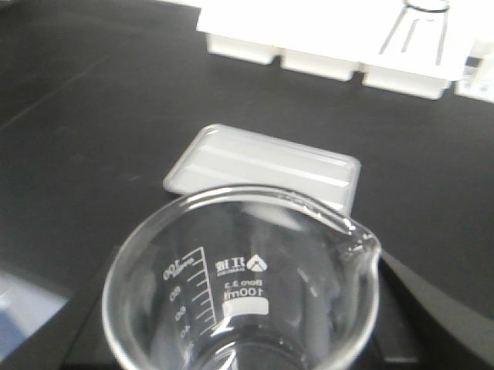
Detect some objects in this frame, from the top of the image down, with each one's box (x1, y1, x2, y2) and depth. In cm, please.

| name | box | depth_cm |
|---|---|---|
| white plastic container | [197, 0, 279, 65] | 71.8 |
| white plastic container | [278, 0, 364, 81] | 78.9 |
| white plastic container | [362, 1, 474, 99] | 79.3 |
| clear plastic tray | [164, 124, 360, 215] | 55.1 |

